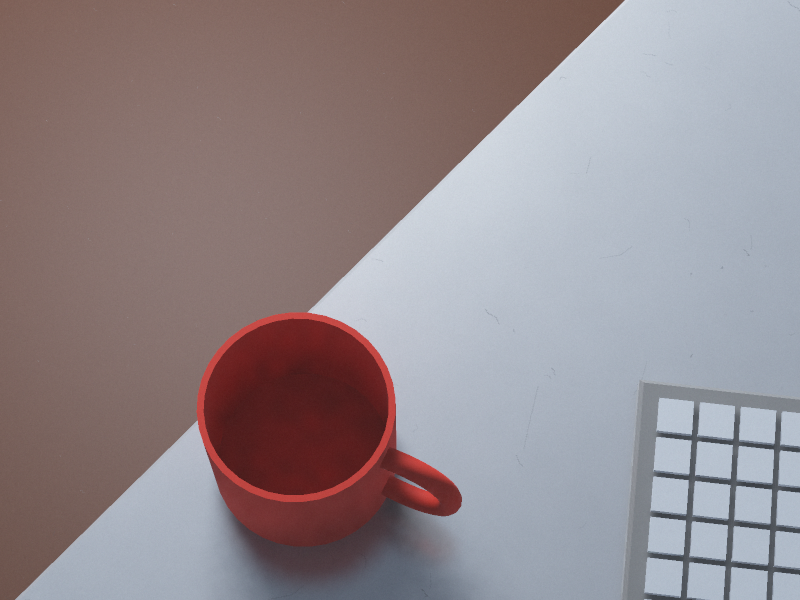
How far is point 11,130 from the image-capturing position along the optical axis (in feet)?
5.97

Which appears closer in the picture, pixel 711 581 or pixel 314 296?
pixel 711 581

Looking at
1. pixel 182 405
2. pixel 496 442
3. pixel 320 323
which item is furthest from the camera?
pixel 182 405

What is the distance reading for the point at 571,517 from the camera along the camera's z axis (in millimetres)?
918

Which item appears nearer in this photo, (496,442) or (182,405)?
(496,442)

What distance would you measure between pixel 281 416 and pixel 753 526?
223mm

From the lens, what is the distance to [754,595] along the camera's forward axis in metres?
0.89

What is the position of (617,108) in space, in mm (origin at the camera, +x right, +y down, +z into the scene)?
(109, -96, 992)

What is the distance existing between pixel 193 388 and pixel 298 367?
2.665ft

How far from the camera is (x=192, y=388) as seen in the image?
173.0 cm

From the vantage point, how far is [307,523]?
874mm

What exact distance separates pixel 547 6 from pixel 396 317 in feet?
3.16

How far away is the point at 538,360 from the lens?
0.94 meters

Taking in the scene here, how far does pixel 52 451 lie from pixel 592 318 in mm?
862

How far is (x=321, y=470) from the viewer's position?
0.92 m

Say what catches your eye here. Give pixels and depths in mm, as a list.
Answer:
- mug [308,432]: 929 mm

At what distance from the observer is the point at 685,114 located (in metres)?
0.99

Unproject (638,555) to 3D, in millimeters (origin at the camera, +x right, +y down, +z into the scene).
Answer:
(108, 115, 897)
